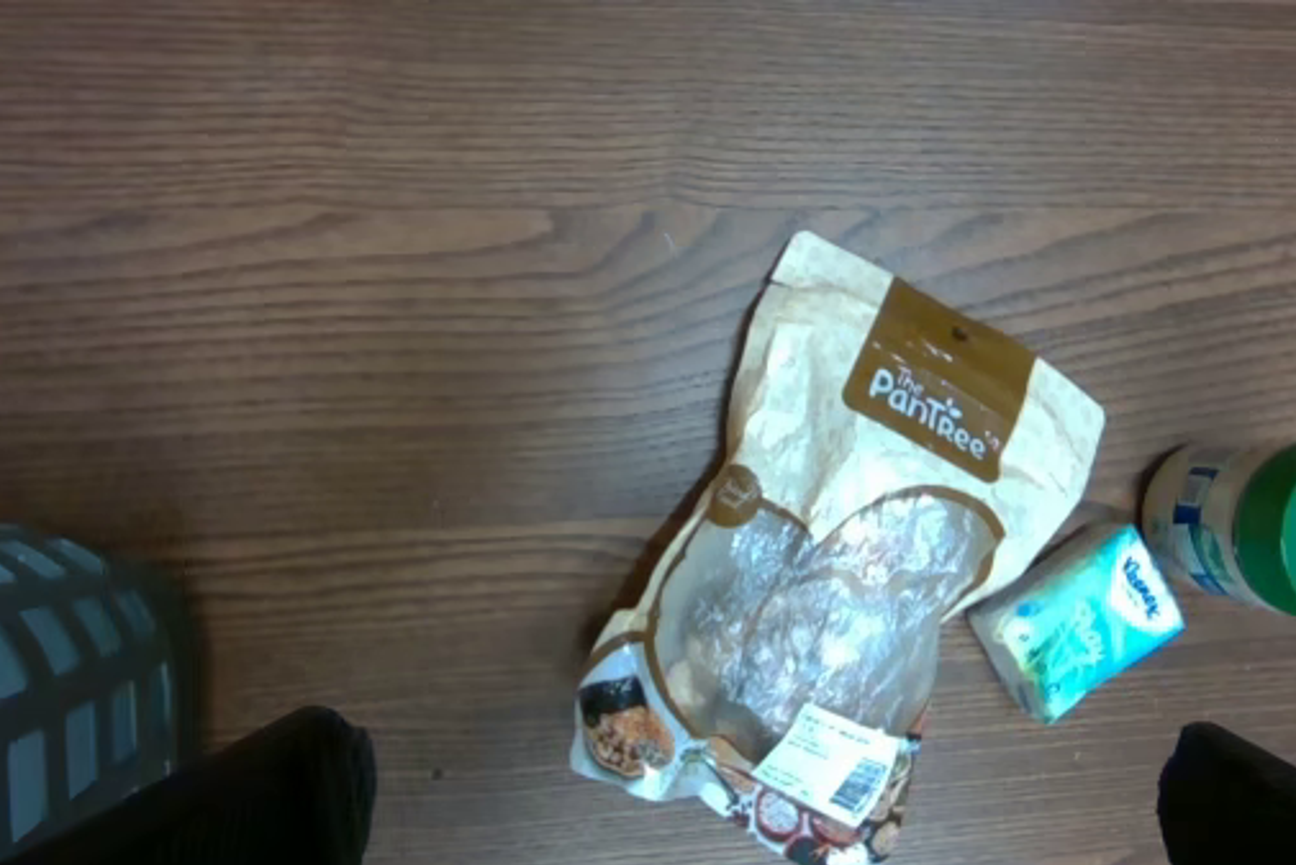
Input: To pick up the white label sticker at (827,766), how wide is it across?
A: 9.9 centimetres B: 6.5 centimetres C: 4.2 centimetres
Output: C
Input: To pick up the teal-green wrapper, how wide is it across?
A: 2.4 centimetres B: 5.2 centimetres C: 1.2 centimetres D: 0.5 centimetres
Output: B
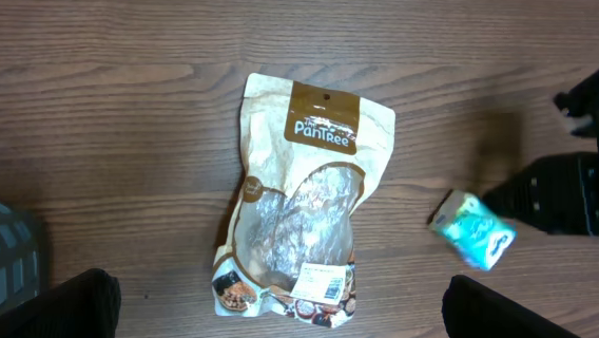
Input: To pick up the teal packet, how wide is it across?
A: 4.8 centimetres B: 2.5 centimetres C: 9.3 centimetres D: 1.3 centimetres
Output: A
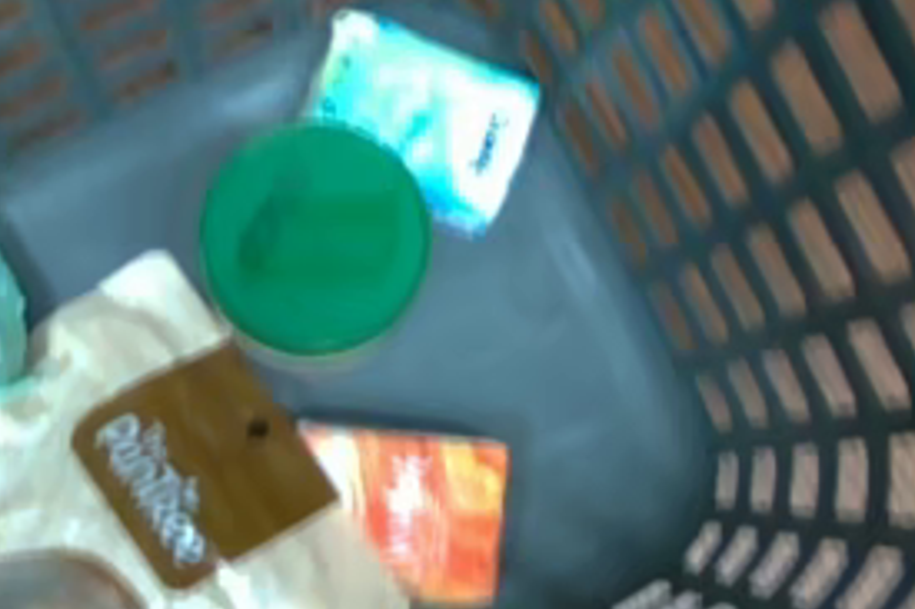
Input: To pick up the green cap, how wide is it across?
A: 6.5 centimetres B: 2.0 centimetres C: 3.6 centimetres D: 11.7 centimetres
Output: A
